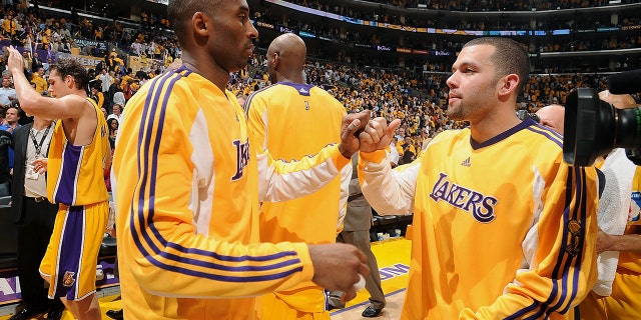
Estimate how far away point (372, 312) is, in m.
4.352
